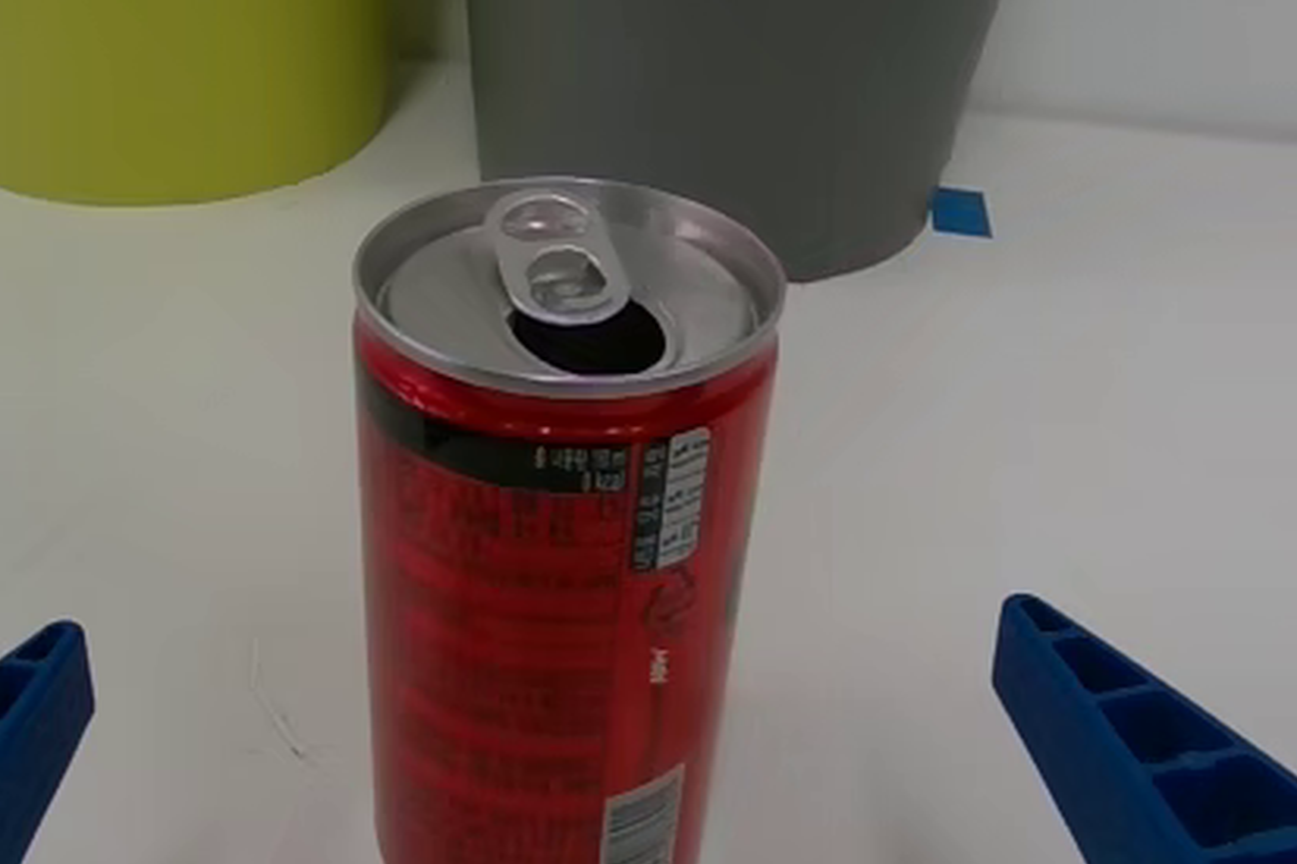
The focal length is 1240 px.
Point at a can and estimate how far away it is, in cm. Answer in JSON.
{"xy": [563, 450], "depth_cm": 13.1}
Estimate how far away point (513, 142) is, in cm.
38.4
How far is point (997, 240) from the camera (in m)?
0.404
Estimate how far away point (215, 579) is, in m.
0.249
